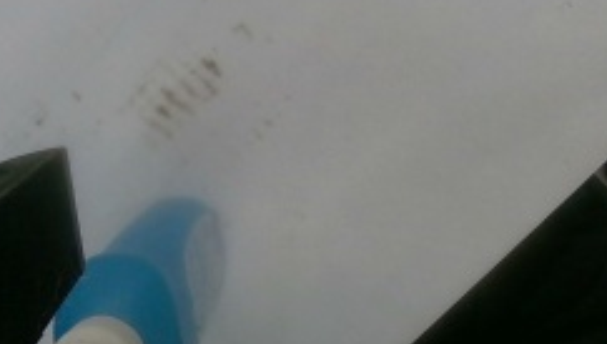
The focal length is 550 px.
> For this image, determine the depth of the surface at (131, 151). (Unit: centimetres) Use a full sentence.
The z-distance from the camera to the surface at (131, 151) is 37.5 cm.
> If you stretched a string from the surface at (43, 86) straight to the surface at (131, 151), how long would it be? (Unit: centimetres) Use a full sentence.
The surface at (43, 86) and the surface at (131, 151) are 7.5 cm apart.
> Report the depth value at the surface at (580, 111). (Unit: centimetres) Use a full sentence.
In this image, the depth of the surface at (580, 111) is roughly 38.2 cm.
> what is distance between the surface at (367, 295) and the surface at (226, 66)
(Unit: centimetres) Use a full sentence.
Taking depth into account, the surface at (367, 295) and the surface at (226, 66) are 18.8 cm apart.
